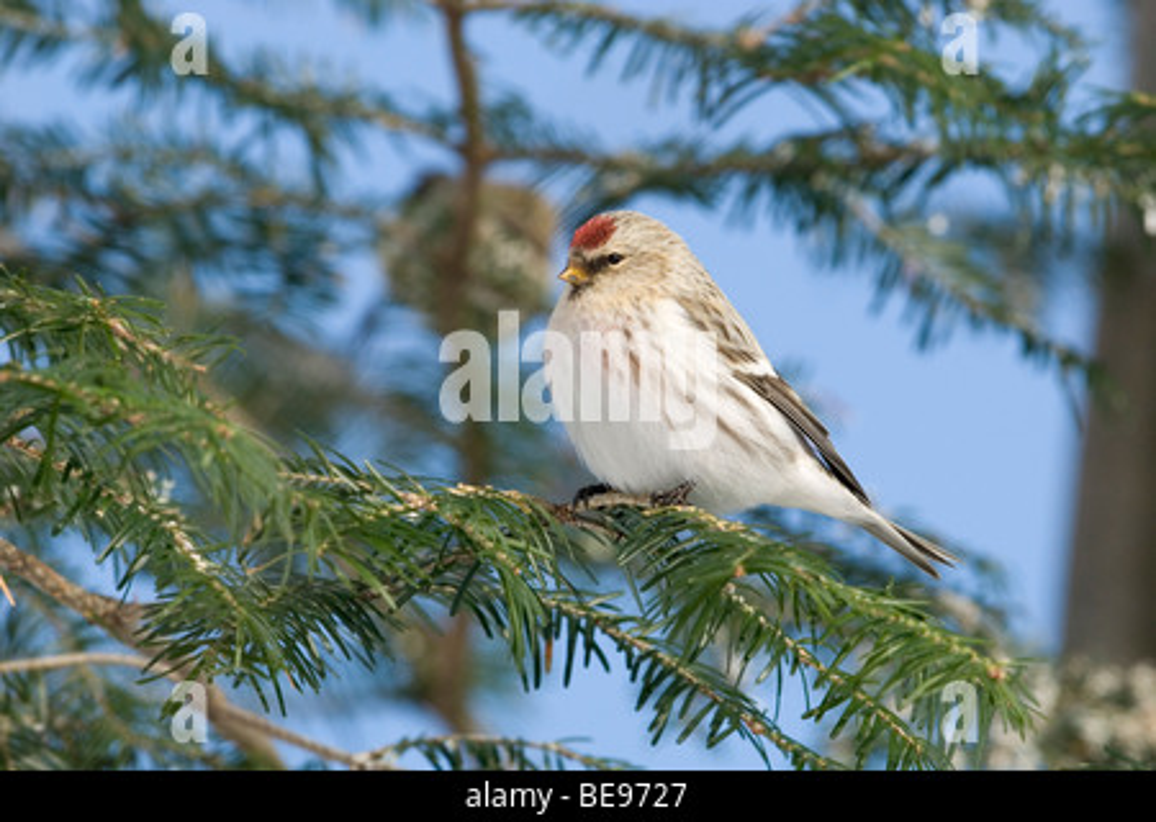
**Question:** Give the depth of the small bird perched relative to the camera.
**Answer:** 51.1 cm

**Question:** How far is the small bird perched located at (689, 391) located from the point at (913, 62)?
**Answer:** 9.6 cm

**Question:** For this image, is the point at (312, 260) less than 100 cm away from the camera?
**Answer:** yes

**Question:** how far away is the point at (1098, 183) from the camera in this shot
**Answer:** 51.7 cm

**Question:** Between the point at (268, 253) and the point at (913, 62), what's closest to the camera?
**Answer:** the point at (913, 62)

